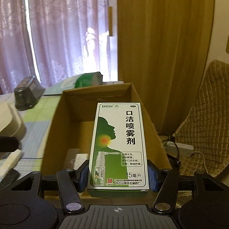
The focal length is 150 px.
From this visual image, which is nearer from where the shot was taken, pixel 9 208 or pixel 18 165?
pixel 9 208

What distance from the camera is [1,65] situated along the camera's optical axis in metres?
1.33

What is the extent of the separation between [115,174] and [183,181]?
0.181 feet

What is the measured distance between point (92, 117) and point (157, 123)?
1.907ft

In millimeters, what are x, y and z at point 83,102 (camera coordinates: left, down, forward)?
(97, -37, 465)

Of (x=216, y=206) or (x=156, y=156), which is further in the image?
(x=156, y=156)

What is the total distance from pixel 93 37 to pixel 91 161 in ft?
4.82

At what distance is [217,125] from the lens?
561 millimetres

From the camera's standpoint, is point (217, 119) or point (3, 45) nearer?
point (217, 119)

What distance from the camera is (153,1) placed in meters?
0.53

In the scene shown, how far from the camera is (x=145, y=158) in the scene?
124mm

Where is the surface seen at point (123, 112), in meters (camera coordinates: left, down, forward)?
(-0.010, -0.002, 0.165)

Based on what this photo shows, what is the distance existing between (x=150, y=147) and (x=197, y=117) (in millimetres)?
561

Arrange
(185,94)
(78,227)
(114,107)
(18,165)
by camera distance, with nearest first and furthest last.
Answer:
(78,227) → (114,107) → (18,165) → (185,94)

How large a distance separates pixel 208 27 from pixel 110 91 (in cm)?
65.2

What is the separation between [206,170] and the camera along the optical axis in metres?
0.59

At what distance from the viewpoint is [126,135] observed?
14.2 centimetres

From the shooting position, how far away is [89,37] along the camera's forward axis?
134.5cm

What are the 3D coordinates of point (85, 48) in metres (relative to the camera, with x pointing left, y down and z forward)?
(0.290, -0.667, 1.406)

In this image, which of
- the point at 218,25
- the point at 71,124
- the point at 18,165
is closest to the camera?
the point at 18,165

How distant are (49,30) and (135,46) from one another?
1098 mm

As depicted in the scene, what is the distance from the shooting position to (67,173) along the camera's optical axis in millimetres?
89

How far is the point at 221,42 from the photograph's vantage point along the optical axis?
0.55 meters
